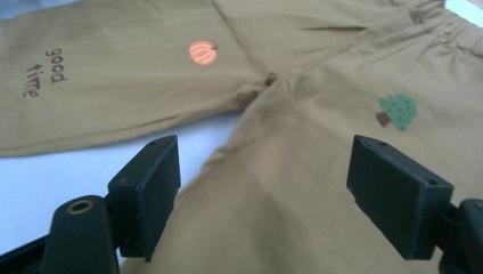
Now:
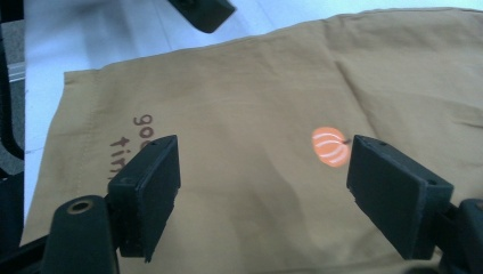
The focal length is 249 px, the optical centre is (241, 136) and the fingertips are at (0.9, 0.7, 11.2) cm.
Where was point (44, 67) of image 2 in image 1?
out of view
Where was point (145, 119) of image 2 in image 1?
[55, 51]
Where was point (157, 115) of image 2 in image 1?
[66, 48]
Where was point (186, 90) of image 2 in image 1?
[88, 29]
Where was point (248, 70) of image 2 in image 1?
[140, 11]
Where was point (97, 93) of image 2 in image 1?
[10, 34]
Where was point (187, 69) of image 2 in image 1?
[88, 14]
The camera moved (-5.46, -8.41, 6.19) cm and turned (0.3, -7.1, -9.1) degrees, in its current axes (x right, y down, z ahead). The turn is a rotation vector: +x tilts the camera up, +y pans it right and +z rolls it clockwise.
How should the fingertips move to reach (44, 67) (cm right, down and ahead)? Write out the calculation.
Match in image 1: out of view, so can't triangulate
Depth ≈ 18.5 cm
Right of the camera ≈ -14.8 cm
Down from the camera ≈ -5.2 cm
From the fingertips = (right, down, depth) - fingertips = (-14.8, -5.2, 18.5) - (0.9, 0.7, 11.2) = (-15.7, -5.9, 7.3) cm
Between the fingers? no
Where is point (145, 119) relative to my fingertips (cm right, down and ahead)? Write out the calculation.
Match in image 1: (55, 51)
Lens distortion: small
Corrected for the turn = (55, 51) rotated by (-0.3, 7.1, 9.1) degrees = (113, 35)
Disparity in y = 35 - 119 = -84 px
Pixels from centre = 35 - 136 = -101 px
Depth = (focal length × move down - pixels from centre × move ahead) / disparity = (249 × (-8.41) - (-101) × 6.19) / (-84) = (-2094.09 - (-625.19)) / (-84) = -1468.9 / (-84) = 17.5 cm
Right of the camera = (x - centre x) × depth / focal length = (145 - 241) × 17.5 / 249 = -6.7 cm
Down from the camera = (y - centre y) × depth / focal length = (119 - 136) × 17.5 / 249 = -1.2 cm
From the fingertips = (right, down, depth) - fingertips = (-6.7, -1.2, 17.5) - (0.9, 0.7, 11.2) = (-7.6, -1.9, 6.3) cm
Between the fingers? no
